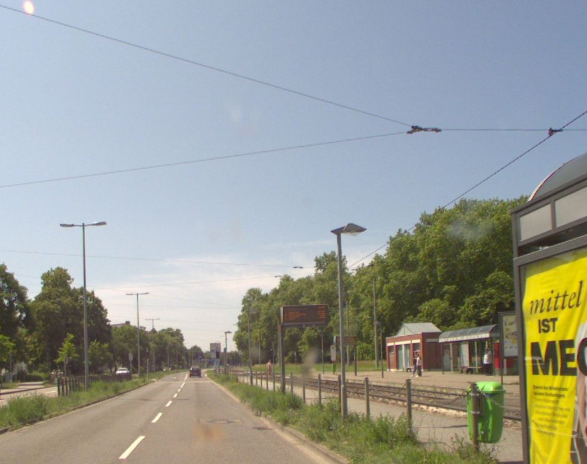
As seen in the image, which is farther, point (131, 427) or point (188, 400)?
point (188, 400)

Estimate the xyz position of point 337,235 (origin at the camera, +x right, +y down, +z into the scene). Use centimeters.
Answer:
(80, 14, 1156)

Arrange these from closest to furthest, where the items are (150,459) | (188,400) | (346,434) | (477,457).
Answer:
(477,457)
(150,459)
(346,434)
(188,400)

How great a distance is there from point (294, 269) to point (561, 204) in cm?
2132

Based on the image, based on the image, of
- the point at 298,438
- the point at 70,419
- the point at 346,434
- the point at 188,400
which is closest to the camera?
the point at 346,434

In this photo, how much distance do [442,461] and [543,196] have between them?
11.0 ft

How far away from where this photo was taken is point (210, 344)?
7467 centimetres

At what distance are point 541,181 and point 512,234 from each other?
0.49m

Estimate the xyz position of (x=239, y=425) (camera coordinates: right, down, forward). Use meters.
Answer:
(-1.45, 5.09, 14.04)

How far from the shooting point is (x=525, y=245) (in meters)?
4.90

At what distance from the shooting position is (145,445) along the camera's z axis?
9.80 meters

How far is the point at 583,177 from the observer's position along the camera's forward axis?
4.31m

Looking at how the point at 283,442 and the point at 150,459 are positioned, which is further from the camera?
the point at 283,442

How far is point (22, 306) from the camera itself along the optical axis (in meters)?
53.8

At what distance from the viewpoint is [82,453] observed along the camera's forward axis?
895cm

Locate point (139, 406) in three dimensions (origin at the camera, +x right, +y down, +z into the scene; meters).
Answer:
(-6.13, 6.71, 20.21)

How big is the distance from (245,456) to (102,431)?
17.8 feet

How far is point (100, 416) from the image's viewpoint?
52.5 ft

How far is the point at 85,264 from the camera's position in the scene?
2653cm

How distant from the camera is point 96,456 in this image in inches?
332

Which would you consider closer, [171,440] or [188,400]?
[171,440]

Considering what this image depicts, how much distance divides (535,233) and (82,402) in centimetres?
1962

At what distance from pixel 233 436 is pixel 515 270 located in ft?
27.4
